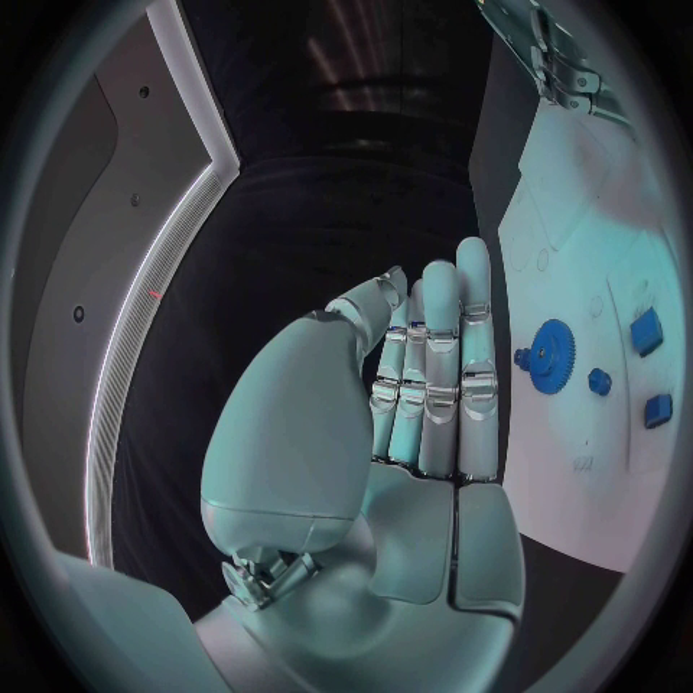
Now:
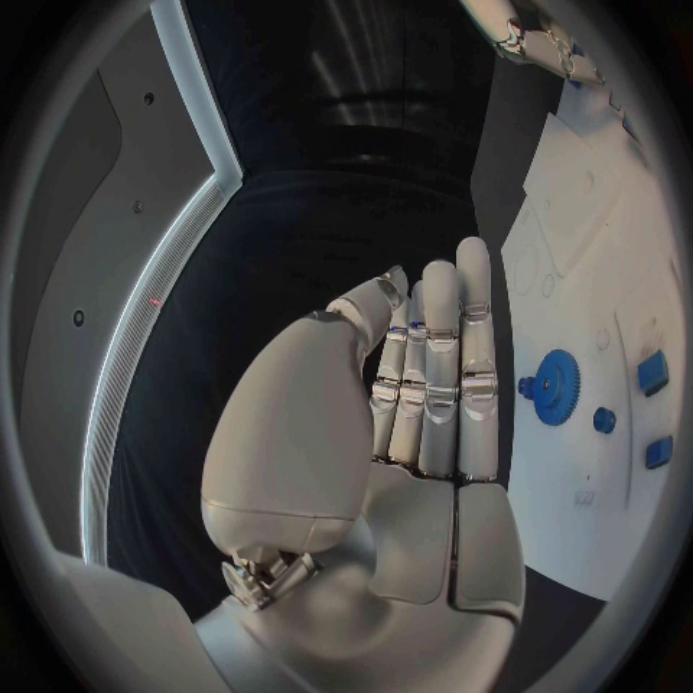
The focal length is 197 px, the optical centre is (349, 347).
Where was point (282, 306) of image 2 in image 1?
[281, 292]
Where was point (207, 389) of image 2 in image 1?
[208, 377]
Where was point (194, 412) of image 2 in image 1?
[195, 400]
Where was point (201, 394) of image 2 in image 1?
[202, 383]
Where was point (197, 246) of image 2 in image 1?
[195, 236]
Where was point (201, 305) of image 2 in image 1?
[201, 294]
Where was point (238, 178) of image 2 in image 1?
[236, 167]
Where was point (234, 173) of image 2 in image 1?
[231, 163]
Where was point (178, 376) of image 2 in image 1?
[179, 366]
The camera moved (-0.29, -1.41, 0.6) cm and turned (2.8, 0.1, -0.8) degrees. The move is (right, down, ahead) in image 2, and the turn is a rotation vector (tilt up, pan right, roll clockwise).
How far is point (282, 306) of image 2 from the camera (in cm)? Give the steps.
Same point in image 1: (281, 292)
Lens distortion: too large to triangulate
Depth ≈ 79.1 cm
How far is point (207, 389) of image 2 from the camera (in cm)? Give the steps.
Same point in image 1: (208, 377)
Lens distortion: too large to triangulate
Depth ≈ 73.2 cm
